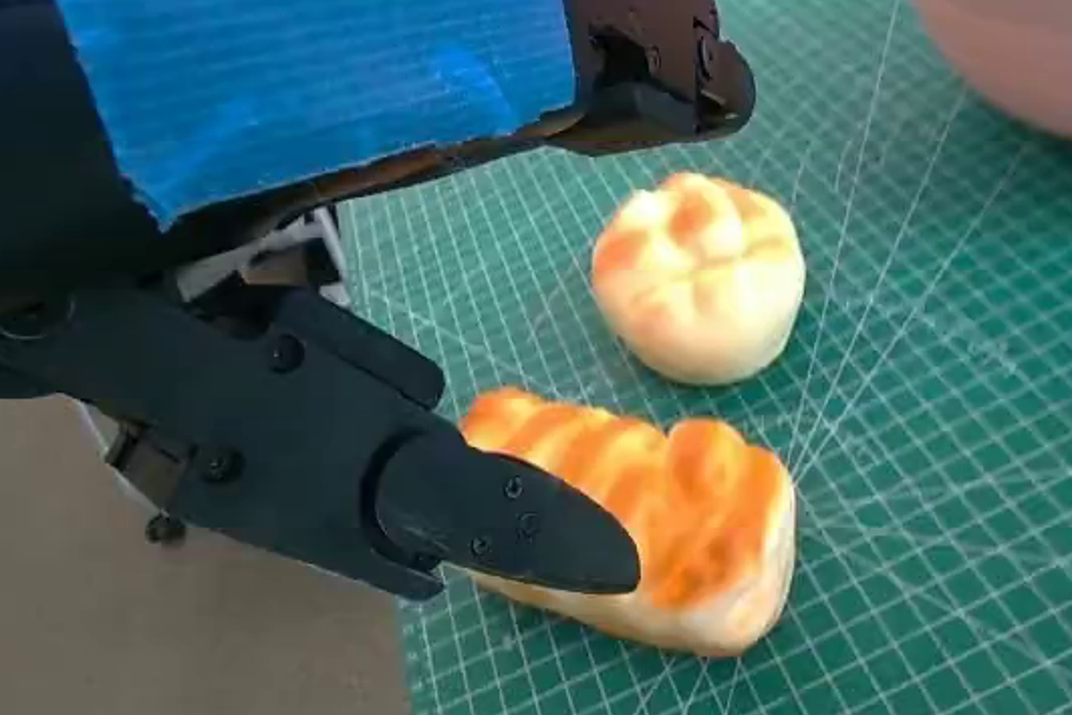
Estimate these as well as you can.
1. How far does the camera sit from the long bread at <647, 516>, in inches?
8 in
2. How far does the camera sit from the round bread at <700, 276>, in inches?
10 in
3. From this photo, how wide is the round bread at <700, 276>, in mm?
73 mm
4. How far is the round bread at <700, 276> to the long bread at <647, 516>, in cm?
9 cm
